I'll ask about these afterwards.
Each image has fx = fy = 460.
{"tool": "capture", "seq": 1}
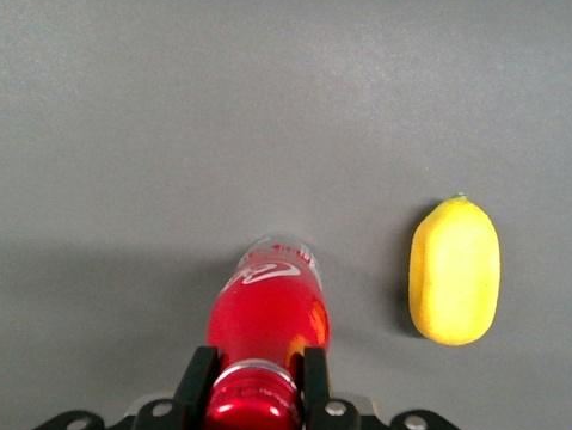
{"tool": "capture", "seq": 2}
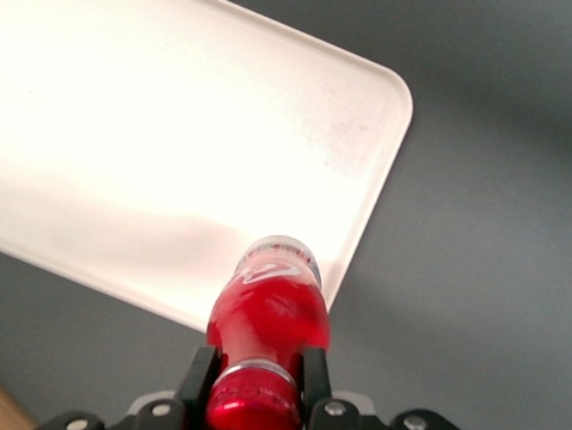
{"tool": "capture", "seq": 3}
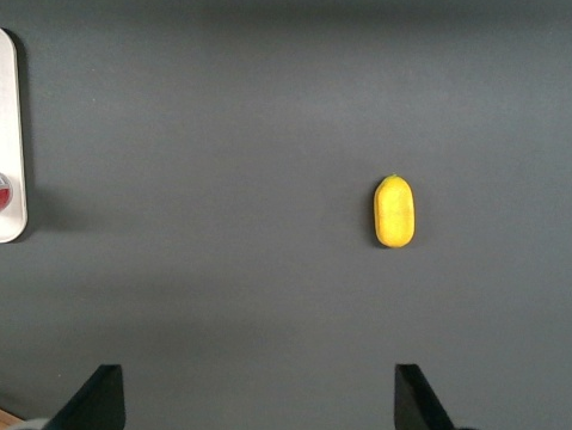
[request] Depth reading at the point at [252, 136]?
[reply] 57.1 cm
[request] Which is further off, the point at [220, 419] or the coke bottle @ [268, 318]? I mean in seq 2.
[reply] the coke bottle @ [268, 318]
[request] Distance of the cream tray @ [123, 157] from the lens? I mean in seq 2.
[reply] 39.3 cm
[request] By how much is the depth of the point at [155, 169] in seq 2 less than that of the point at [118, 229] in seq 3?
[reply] 19.0 cm
